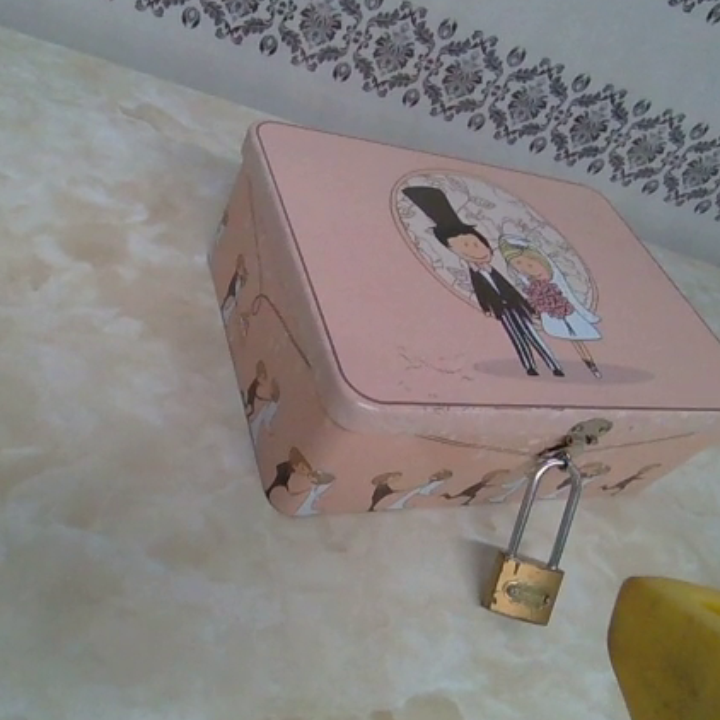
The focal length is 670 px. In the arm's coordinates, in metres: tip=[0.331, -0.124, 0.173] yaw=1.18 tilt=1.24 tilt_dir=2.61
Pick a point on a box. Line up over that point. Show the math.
Box: pixel (488, 314)
Going straight down, the gripper lands: below the image
Error right in the image ≈ 0.126 m
Error up in the image ≈ 0.179 m
Image right, in the arm's axes = (cos(yaw), sin(yaw)) = (cos(1.18), sin(1.18)) = (0.381, 0.925)
Image up, in the arm's axes = (-sin(yaw), cos(yaw)) = (-0.925, 0.381)
Move = error right × image right + error up × image up = 0.126 × (0.381, 0.925) + 0.179 × (-0.925, 0.381) = (-0.118, 0.185) m
New position = tip + move = (0.331, -0.124) + (-0.118, 0.185) = (0.213, 0.061) m
Length of the move = √((-0.118)² + 0.185²) = 0.219 m
Lined up before the move (within 0.02 m)? 0.219 ≥ 0.02, so no
